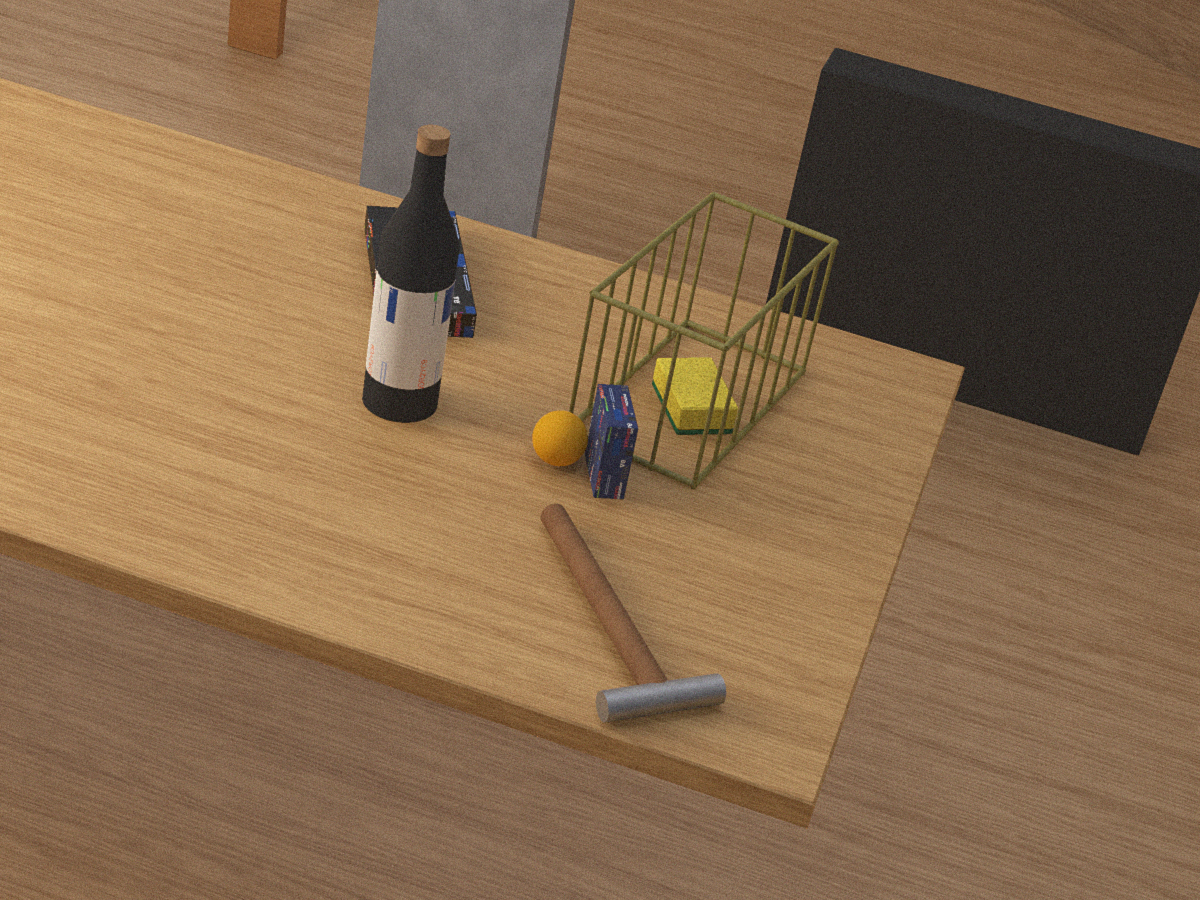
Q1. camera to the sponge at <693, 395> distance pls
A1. Approximately 2.16 m.

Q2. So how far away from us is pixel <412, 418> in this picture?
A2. Looks like 2.09 m.

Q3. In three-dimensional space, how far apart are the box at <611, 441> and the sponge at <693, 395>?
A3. About 0.18 m apart.

